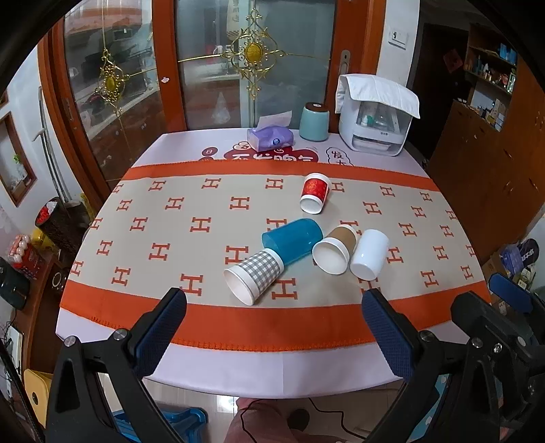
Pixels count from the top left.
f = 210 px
- Swinging the camera left or right would put the white cup at x=371, y=249 farther from the centre of view. Which is it?
- Left.
- Switching sharp focus from the red paper cup at x=316, y=186 to the gingham paper cup at x=248, y=279, should the focus distance move nearer or farther?
- Nearer.
